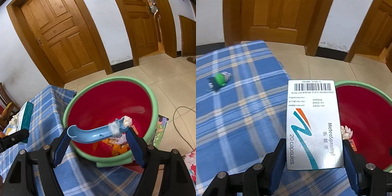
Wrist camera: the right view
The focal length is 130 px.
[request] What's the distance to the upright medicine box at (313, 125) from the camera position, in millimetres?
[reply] about 109 millimetres
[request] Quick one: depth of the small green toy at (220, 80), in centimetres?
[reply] about 21 centimetres
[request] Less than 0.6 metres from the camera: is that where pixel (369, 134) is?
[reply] yes
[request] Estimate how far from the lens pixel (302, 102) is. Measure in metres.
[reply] about 0.12 metres
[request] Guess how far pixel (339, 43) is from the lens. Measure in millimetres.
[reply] about 1210 millimetres
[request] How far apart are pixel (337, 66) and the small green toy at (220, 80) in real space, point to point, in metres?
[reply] about 1.27 metres
